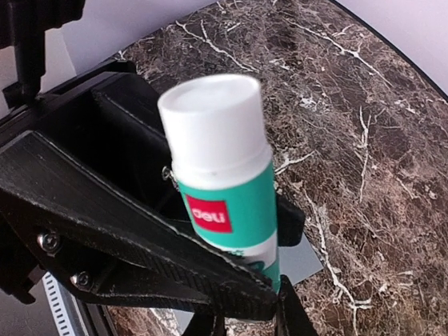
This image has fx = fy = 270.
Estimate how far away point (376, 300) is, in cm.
30.9
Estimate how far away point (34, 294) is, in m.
0.35
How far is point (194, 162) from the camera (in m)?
0.05
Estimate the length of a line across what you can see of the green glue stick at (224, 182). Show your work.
Real span: about 3.8 cm
Edges: (205, 77), (238, 254)
Span in pixels = sqrt((238 - 205)^2 + (254 - 77)^2) = 180 px
